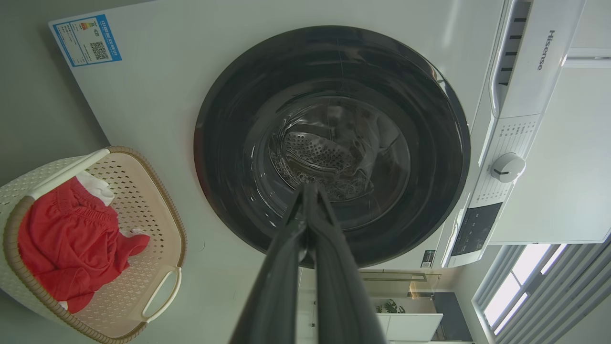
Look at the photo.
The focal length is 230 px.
Farther one, point (158, 133) or point (196, 63)? point (158, 133)
In terms of distance from the camera, does point (558, 167) exceed point (343, 32)? yes
Based on this photo, what's the distance between point (158, 133) and point (355, 80)? 37.5 cm
What's the 3D distance point (196, 63) to point (343, 32)? 23.6 cm
Which is at a greater distance from the camera, point (553, 127) or point (355, 80)? point (553, 127)
Please report the distance between the lens and point (391, 125). 39.2 cm
